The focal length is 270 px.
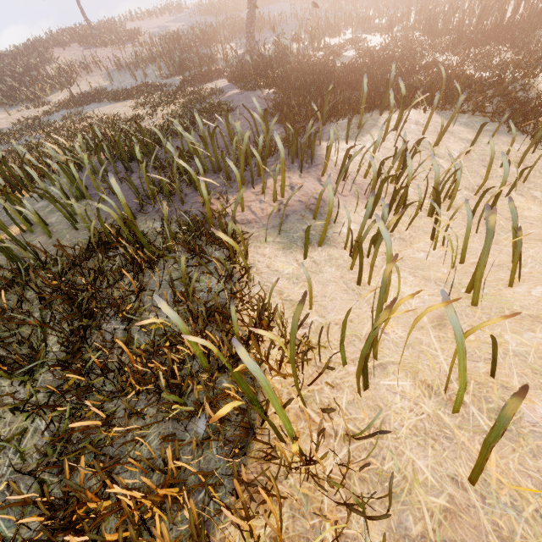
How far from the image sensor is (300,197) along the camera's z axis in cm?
511

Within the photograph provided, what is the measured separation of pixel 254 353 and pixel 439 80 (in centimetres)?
1040

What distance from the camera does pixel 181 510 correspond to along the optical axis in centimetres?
200

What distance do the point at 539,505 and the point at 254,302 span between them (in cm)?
280

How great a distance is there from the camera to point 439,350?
250cm

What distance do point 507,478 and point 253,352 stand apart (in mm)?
2077

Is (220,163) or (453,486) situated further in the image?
(220,163)

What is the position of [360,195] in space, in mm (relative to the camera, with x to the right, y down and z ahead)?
(1781, -1511, 5402)

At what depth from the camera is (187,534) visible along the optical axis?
1.87 meters

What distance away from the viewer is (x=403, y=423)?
6.50ft

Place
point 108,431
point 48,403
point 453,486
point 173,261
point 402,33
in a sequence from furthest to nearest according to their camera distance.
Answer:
point 402,33 > point 173,261 > point 48,403 > point 108,431 > point 453,486

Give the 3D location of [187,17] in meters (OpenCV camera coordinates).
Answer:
(-11.10, -33.75, 36.06)

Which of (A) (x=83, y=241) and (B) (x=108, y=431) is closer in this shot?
(B) (x=108, y=431)

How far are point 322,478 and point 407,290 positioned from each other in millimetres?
2447

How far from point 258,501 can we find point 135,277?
3.08 meters

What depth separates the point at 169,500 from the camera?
1925 millimetres

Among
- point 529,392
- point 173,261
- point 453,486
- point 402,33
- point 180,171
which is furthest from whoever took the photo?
point 402,33

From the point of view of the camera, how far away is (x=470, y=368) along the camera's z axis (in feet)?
7.43

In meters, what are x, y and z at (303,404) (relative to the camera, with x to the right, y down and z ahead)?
(0.27, 1.11, 2.26)

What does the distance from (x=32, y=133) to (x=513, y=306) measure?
19218 mm

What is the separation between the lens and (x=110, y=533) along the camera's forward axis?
207 centimetres

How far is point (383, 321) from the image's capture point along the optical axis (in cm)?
171

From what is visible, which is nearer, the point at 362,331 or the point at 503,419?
the point at 503,419
